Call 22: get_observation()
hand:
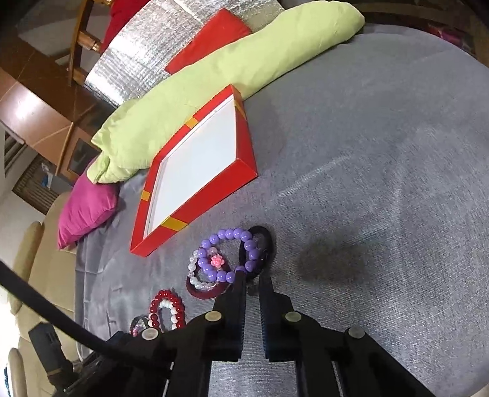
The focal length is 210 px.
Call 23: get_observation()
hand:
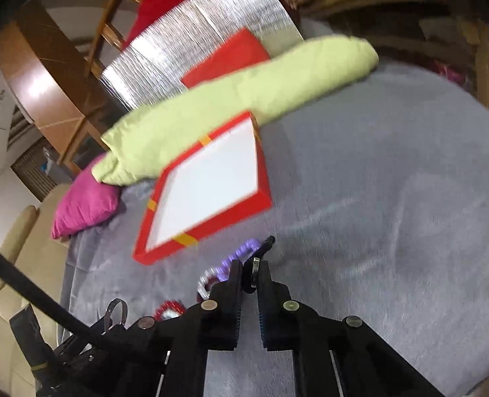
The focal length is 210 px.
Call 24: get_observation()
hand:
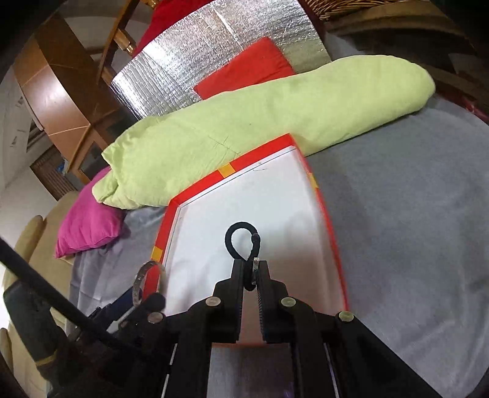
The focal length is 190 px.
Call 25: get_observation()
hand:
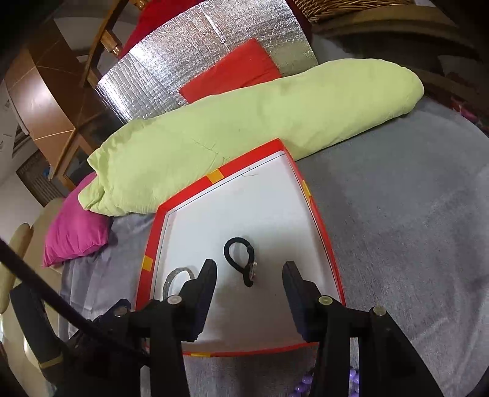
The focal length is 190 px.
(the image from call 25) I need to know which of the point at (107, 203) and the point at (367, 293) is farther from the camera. the point at (107, 203)
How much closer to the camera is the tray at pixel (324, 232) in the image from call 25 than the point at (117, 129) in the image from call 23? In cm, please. 40.4 cm
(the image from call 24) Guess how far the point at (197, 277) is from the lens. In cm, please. approx. 22.7 cm
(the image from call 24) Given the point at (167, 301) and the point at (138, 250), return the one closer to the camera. the point at (167, 301)
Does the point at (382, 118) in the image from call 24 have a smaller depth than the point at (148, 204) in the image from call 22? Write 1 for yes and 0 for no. 1
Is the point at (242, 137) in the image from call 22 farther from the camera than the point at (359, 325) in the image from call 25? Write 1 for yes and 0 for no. 1
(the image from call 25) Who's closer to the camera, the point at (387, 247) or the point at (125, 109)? the point at (387, 247)
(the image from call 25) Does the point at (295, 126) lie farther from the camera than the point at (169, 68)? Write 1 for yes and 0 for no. 0
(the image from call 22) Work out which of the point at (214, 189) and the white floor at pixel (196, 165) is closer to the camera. the point at (214, 189)
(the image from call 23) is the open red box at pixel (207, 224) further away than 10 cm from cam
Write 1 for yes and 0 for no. 1
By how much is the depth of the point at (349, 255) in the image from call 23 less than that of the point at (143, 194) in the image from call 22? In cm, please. 25.1 cm
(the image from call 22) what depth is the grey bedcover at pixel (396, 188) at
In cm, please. approx. 11.5 cm
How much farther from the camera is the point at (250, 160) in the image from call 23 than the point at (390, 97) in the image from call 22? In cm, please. 15.8 cm
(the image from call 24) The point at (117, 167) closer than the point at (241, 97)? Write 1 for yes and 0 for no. 0
